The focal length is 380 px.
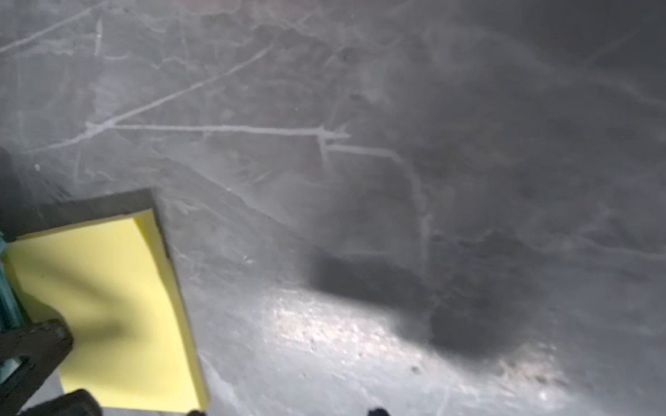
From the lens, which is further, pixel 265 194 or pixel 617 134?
pixel 265 194

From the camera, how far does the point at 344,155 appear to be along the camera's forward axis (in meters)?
0.112

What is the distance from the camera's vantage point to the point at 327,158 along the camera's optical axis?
11.4 cm

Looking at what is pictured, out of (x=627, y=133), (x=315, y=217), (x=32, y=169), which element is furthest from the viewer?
(x=32, y=169)

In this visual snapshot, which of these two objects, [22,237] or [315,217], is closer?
[315,217]

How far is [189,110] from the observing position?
0.121 metres

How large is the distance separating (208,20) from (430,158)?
76mm

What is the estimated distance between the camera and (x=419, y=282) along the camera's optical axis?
0.377 ft

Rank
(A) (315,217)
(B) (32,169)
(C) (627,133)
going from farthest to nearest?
(B) (32,169), (A) (315,217), (C) (627,133)

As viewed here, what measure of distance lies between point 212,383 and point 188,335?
2.1cm

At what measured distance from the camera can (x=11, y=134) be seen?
0.468 ft

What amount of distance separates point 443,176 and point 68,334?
0.509ft

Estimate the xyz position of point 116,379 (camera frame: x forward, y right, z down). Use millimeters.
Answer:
(145, -90, 66)

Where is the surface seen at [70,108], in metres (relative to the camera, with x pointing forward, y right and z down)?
(0.132, -0.100, -0.036)

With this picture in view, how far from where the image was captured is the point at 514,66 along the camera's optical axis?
0.099 meters

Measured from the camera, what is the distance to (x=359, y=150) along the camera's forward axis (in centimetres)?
11.1

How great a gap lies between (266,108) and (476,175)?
0.061m

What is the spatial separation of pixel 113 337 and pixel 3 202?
8.0 centimetres

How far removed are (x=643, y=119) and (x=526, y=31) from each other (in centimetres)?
3.1

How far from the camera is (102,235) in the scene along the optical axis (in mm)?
129

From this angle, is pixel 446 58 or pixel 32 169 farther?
pixel 32 169

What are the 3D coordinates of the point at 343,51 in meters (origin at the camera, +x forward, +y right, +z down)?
(0.107, 0.002, -0.040)

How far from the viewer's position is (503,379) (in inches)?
4.52
